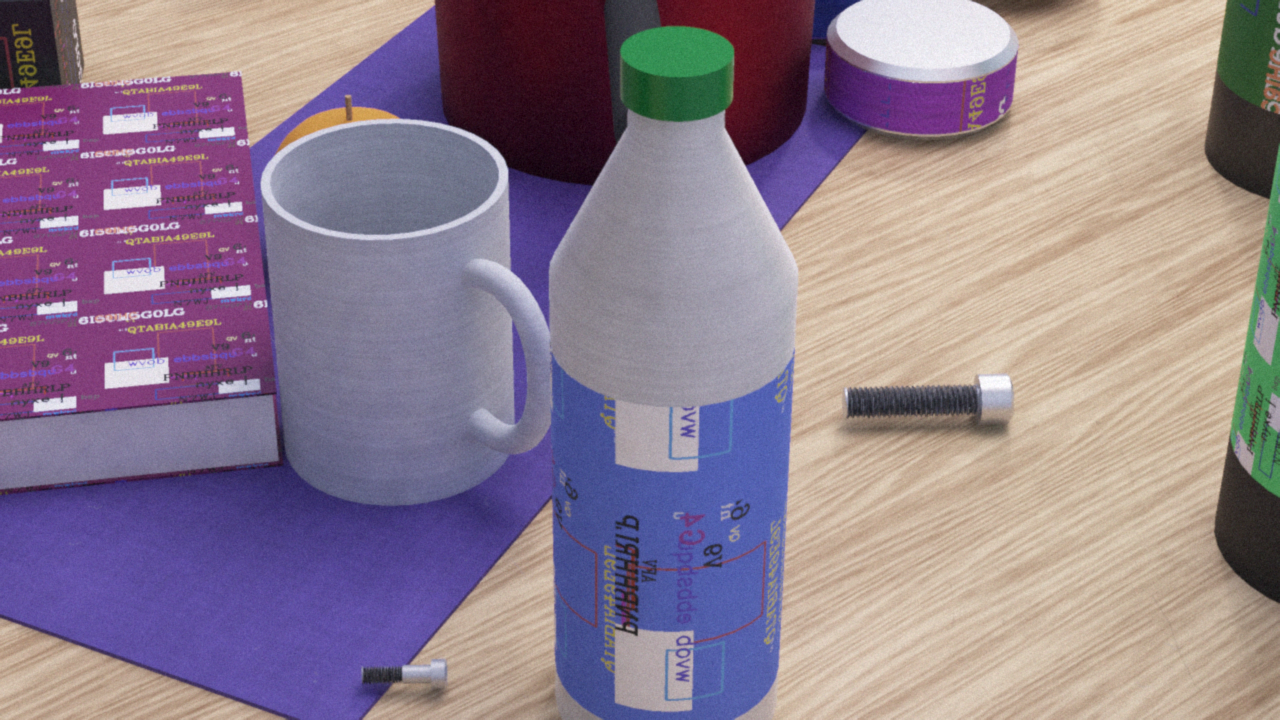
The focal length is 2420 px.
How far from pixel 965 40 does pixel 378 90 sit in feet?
0.869

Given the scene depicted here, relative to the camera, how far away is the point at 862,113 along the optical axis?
1061mm

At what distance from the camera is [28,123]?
1002 millimetres

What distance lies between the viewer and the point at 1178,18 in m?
1.170

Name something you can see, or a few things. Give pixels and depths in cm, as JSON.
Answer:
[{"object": "bottle", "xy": [671, 409], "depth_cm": 65.7}]

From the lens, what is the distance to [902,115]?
105.2cm

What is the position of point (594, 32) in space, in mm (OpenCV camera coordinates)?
(-19, -133, 983)

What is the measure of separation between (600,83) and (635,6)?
0.212ft

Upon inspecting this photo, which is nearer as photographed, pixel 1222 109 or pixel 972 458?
pixel 972 458

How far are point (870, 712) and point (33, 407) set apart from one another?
30.5 centimetres

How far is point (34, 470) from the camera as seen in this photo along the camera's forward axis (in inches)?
33.08

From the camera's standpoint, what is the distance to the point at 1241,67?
101.0 cm

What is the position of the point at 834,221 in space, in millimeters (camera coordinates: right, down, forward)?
(81, -58, 1006)

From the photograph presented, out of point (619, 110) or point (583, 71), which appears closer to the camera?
point (619, 110)

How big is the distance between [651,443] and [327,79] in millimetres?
493

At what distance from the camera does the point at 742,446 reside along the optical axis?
0.671 metres

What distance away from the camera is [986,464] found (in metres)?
0.863

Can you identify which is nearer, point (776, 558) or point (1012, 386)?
point (776, 558)
